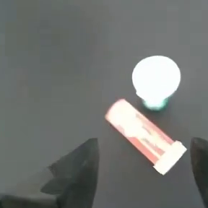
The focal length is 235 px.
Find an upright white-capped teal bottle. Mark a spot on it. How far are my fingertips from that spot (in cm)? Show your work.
Where the fingertips would meet: pixel (144, 146), depth: about 10.9 cm
Upright white-capped teal bottle: pixel (156, 80), depth: about 14.1 cm
Forward = object depth - fingertip depth = 14.1 - 10.9 = 3.2 cm
Right of the fingertips: about 1.0 cm
Down from the fingertips: about -3.4 cm
Distance = sqrt(forward^2 + right^2 + down^2) = sqrt(3.2^2 + 1.0^2 + (-3.4)^2) = 4.8 cm
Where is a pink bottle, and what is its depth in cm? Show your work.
Location: (141, 136)
Opposite edges: (115, 102), (175, 162)
Span in the image = sqrt((175 - 115)^2 + (162 - 102)^2) = 85 px
True span: about 6.8 cm
Depth = focal length * true span / span in the image = 235 * 6.8 / 85 = 18.8 cm
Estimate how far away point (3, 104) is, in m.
0.219
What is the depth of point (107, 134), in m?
0.203
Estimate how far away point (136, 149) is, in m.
0.197
